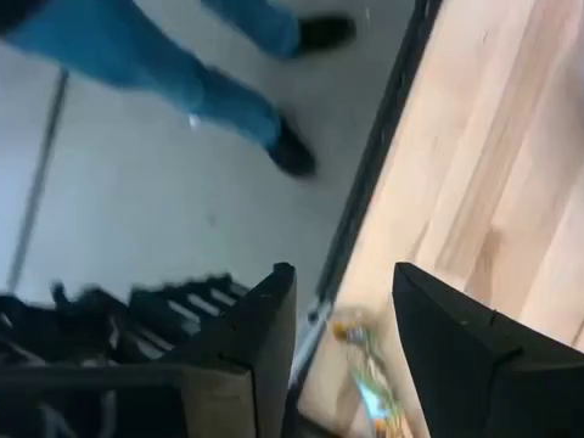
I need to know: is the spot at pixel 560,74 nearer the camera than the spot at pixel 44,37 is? Yes.
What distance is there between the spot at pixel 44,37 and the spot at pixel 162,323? 0.46m.
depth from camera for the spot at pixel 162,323 0.44m.
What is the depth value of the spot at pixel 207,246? 1.43m.
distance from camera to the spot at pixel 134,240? 1.58m.
